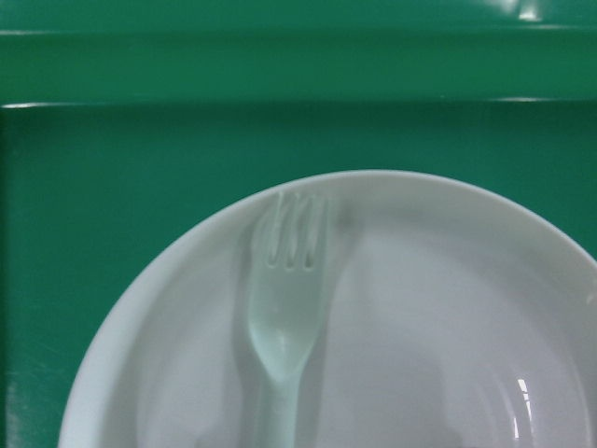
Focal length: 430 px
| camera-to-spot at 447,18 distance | 12.3 centimeters |
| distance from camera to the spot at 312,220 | 14.1 centimeters |
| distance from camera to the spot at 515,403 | 14.8 centimeters |
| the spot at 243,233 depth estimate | 13.8 centimeters |
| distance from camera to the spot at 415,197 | 13.9 centimeters |
